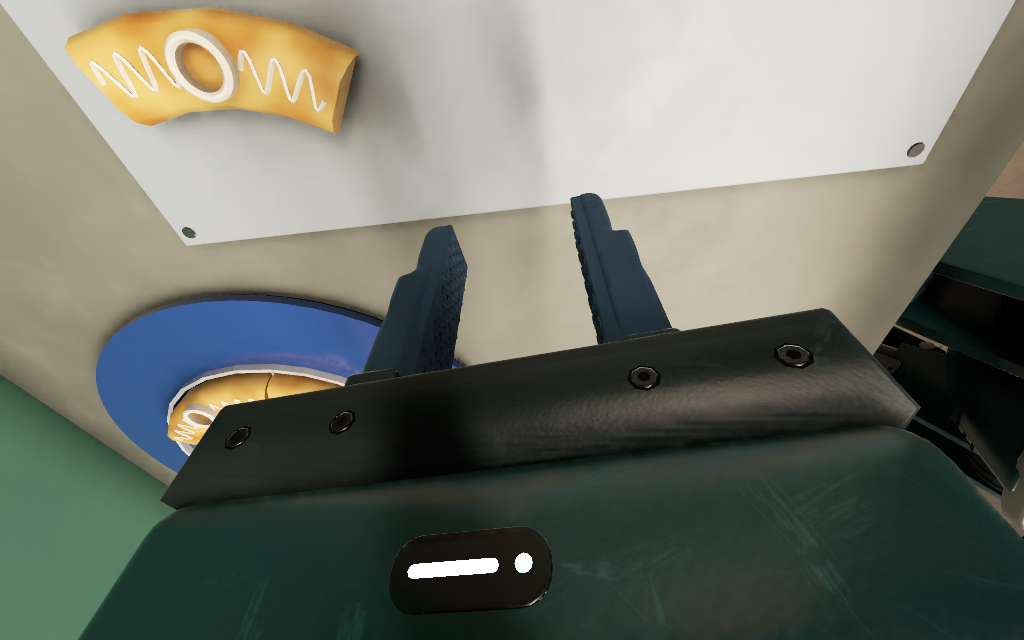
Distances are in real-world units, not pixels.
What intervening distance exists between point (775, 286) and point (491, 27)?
0.707 ft

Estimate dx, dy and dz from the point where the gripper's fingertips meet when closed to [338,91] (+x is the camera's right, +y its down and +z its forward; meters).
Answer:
(-0.068, -0.055, 0.001)

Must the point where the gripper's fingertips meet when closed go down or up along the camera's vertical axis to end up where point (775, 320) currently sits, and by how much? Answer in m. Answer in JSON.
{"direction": "down", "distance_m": 0.033}

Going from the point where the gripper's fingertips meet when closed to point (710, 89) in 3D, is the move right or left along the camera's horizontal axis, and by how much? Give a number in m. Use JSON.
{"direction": "right", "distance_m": 0.083}

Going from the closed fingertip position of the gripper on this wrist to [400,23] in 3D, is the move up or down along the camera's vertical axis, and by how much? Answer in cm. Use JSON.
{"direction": "up", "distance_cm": 8.2}

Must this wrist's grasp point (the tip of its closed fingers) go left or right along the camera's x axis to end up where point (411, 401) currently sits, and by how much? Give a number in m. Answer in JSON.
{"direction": "left", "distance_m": 0.019}

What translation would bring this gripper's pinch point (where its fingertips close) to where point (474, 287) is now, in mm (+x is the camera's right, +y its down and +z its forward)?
(-25, 12, 97)

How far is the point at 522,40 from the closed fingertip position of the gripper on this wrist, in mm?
78

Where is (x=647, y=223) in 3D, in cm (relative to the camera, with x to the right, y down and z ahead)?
(7.5, -5.3, 21.7)

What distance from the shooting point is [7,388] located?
1.018 feet

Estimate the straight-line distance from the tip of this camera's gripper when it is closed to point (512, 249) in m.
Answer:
0.079

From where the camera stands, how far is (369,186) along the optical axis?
195 mm

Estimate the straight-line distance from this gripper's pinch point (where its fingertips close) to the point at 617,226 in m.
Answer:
0.091

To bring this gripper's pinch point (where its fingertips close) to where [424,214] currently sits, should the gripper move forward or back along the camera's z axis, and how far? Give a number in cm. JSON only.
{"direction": "forward", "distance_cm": 5.6}

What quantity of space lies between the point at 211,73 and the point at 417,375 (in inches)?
6.20

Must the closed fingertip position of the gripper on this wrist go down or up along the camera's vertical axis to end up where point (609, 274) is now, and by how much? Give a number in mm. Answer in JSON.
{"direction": "down", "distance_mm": 21}

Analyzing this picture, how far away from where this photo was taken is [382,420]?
0.066m

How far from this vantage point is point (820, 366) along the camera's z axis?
0.177 ft

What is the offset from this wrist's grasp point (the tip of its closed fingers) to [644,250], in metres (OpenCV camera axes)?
(0.075, -0.008, 0.079)

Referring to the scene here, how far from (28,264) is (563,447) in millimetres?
353
